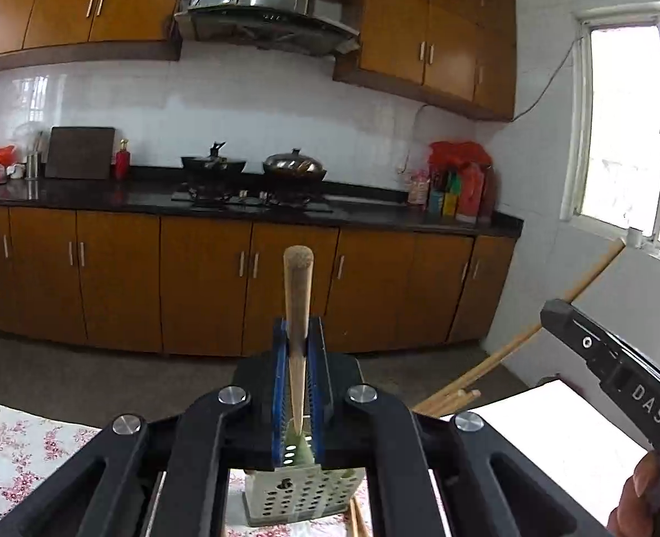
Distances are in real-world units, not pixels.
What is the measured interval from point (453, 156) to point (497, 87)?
1.781ft

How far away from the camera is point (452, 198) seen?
6.549 ft

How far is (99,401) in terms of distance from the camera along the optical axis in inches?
42.83

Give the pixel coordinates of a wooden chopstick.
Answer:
[297, 302]

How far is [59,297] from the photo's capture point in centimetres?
117.6

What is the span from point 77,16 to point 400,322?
225.8 centimetres

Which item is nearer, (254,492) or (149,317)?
(254,492)

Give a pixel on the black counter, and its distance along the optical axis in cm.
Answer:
(132,200), 120.9 cm

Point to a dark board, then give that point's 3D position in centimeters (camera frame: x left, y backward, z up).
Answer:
[79,154], at (133.5, -139.3, 59.4)

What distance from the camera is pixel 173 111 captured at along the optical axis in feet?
5.103

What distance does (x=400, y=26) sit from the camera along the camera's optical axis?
1.413m

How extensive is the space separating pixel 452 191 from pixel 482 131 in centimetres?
56.8

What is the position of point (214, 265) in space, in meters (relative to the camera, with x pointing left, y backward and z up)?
(0.476, -1.359, 0.008)

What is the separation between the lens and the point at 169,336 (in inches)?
55.65

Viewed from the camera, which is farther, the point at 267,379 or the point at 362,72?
the point at 362,72

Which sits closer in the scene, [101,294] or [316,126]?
[101,294]

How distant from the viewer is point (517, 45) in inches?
64.56

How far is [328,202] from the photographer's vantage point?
1.791 m

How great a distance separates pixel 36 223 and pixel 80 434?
118.8 centimetres

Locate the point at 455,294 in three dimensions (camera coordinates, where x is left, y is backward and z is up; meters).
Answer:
(-0.709, -1.831, -0.153)
